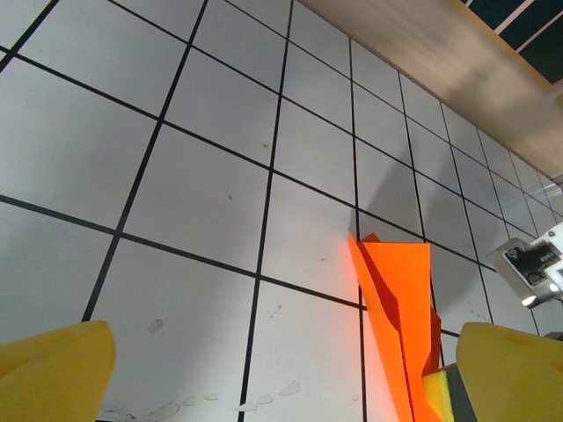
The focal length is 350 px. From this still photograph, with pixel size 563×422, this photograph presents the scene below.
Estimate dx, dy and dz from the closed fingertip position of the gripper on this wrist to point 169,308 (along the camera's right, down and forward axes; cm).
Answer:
(-6.9, 2.4, 11.9)

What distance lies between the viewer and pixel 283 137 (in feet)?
1.097

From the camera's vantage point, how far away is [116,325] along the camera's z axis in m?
0.193

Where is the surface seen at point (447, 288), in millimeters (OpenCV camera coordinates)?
(180, 82, 373)

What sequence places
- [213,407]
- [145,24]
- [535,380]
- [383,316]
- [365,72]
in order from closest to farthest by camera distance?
[535,380], [213,407], [383,316], [145,24], [365,72]

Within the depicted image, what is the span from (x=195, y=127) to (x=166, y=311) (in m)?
0.149

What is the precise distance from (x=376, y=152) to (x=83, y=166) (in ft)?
1.013

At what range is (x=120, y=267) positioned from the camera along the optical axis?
207 mm

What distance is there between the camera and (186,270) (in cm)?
22.8

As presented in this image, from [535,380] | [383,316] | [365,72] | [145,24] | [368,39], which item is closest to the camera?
[535,380]

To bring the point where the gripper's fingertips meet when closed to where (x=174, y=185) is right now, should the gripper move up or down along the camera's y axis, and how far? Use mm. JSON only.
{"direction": "up", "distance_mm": 54}

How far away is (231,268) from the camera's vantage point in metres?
0.246

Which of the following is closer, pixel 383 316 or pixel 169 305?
pixel 169 305

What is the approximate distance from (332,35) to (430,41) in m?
0.174

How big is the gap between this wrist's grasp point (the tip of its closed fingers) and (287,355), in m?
0.160

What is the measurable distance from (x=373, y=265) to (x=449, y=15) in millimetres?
431

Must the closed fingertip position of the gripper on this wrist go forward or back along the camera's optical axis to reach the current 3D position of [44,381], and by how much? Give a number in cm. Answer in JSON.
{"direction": "back", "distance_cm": 2.6}

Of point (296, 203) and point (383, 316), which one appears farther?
point (296, 203)

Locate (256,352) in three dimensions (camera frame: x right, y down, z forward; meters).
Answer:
(-0.016, 0.093, 0.229)

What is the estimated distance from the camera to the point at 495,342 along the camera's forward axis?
7.9cm

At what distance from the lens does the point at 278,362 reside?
0.234m

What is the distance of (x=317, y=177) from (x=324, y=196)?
0.021 meters

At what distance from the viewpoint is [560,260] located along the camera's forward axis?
0.205m

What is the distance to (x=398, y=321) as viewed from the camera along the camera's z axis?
26.7 cm

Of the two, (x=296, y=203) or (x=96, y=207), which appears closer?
(x=96, y=207)

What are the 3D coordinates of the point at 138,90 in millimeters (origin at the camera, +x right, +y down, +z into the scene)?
(-110, -96, 269)

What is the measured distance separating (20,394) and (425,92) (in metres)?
0.624
